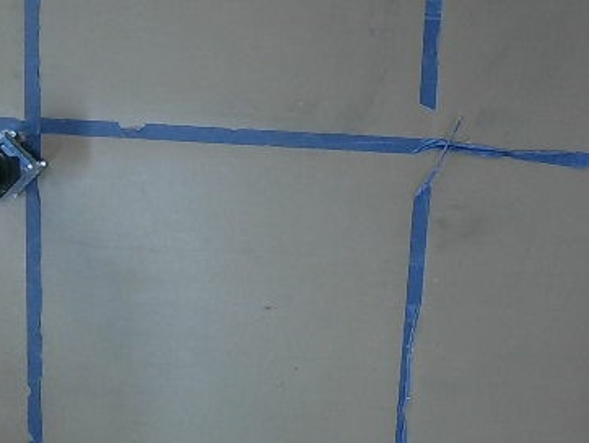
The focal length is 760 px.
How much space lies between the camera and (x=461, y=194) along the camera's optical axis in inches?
18.02

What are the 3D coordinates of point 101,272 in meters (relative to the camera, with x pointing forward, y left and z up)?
(0.494, 0.122, -0.032)

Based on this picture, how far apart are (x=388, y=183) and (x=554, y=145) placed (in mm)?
103

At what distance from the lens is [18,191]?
47.5 cm

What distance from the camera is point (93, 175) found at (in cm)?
48.3

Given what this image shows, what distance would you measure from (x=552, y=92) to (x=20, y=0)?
32.6cm

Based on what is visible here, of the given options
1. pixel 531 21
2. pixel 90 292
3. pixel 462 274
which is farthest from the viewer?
pixel 90 292

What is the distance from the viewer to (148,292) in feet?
1.615

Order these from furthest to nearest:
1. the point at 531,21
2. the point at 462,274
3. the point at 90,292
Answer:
the point at 90,292, the point at 462,274, the point at 531,21

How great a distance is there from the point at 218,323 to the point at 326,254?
0.083 metres

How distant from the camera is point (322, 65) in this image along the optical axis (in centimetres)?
45.4

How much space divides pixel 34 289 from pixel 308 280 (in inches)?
6.93

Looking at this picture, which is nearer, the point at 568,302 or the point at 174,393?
the point at 568,302

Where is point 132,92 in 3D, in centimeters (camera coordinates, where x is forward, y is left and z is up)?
(47.0, 9.9, 7.9)

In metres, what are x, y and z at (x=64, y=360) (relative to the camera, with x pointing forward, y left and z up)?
(0.507, 0.149, -0.090)

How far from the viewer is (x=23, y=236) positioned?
496 mm

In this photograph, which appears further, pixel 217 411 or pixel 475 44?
pixel 217 411

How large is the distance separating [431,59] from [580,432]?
25.6cm

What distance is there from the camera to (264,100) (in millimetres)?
462

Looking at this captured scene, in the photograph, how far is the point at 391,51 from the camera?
44.7 cm

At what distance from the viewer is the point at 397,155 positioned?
45.8 cm

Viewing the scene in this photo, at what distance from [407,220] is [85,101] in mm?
211
